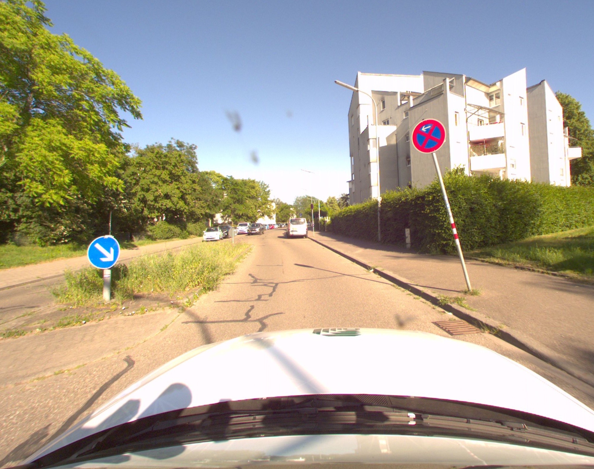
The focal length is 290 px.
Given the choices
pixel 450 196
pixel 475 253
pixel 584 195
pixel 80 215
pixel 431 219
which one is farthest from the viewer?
pixel 80 215

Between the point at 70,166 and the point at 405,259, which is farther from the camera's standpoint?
the point at 70,166

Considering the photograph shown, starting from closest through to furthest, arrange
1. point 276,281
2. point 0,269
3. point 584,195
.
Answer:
point 276,281 → point 0,269 → point 584,195

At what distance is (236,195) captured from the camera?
67.3 m

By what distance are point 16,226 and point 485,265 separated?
77.6 feet

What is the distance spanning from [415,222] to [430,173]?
16548 millimetres

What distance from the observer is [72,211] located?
21.2 m

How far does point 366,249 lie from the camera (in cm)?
1297

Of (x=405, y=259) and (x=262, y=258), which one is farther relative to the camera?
(x=262, y=258)

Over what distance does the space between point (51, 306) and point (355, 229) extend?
17.6 metres

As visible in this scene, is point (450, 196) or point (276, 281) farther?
point (450, 196)

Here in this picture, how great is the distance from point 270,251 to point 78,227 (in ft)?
46.5

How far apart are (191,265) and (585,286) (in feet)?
26.2

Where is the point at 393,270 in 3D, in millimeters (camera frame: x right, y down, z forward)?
(2690, 974, 7728)

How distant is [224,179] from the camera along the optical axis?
68.3 meters

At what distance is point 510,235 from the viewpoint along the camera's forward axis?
10.2m

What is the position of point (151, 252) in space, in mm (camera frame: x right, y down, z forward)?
(-4001, 486, 8711)

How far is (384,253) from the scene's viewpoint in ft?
36.4

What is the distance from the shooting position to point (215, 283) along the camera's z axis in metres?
6.85

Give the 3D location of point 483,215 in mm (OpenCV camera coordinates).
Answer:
(6591, -649, 9354)

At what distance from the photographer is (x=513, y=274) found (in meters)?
5.87

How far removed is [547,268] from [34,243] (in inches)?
938

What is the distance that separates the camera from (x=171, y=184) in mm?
33238
